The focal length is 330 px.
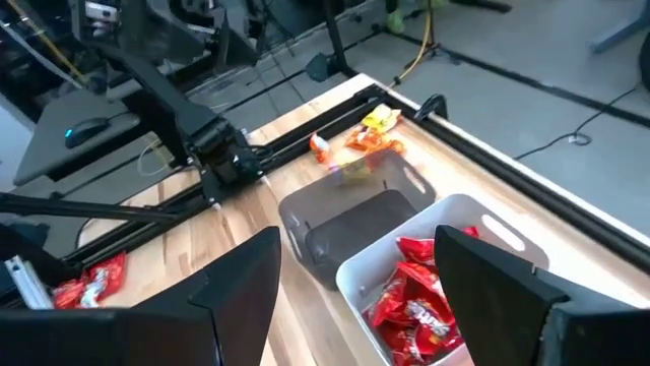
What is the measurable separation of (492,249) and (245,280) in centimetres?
6.2

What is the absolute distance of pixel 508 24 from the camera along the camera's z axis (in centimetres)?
258.6

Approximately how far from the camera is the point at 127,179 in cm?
259.3

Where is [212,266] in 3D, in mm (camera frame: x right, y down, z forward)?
(-27, 19, 75)

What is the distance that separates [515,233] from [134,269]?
62.0 centimetres

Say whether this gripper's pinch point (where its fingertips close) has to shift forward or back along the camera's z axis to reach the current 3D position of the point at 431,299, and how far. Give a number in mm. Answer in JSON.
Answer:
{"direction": "forward", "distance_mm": 240}

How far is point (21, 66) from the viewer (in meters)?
2.673

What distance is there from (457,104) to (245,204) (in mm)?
1804

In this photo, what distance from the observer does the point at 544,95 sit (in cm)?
189.3

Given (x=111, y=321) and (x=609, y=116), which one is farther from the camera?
(x=609, y=116)

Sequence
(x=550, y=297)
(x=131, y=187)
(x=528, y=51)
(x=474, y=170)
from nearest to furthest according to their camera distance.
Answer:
(x=550, y=297) → (x=474, y=170) → (x=528, y=51) → (x=131, y=187)

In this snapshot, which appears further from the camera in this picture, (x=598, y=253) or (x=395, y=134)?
(x=395, y=134)

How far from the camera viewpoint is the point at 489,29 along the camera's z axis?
8.557 ft

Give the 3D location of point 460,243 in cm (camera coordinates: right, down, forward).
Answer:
(3.5, 1.6, 9.0)

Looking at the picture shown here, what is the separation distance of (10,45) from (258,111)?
1963 millimetres

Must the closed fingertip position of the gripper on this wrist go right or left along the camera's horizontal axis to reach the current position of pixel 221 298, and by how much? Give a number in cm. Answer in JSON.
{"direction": "left", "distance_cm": 3.1}

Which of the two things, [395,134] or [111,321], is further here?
[395,134]

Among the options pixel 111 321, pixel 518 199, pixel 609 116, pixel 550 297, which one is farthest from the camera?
pixel 609 116

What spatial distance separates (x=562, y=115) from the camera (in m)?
1.747

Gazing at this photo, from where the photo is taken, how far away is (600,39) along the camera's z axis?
2031 millimetres

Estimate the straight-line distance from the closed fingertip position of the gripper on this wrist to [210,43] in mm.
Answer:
330

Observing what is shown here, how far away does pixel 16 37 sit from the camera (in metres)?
2.416

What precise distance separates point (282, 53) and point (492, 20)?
6.533 ft

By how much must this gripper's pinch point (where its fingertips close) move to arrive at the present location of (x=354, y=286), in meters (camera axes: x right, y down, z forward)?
(0.019, 0.108, 0.300)

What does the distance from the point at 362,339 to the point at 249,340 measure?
36.3 cm

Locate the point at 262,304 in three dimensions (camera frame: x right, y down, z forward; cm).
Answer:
(-1.8, 3.1, 8.4)

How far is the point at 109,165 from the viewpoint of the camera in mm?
2846
